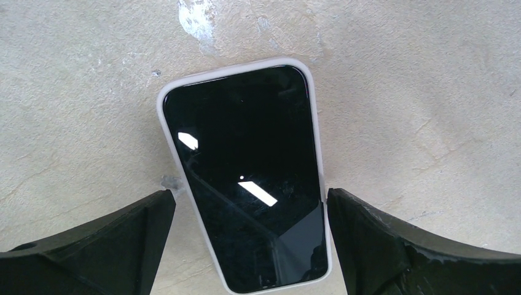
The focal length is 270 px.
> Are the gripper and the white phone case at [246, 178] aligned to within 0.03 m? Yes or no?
Yes.
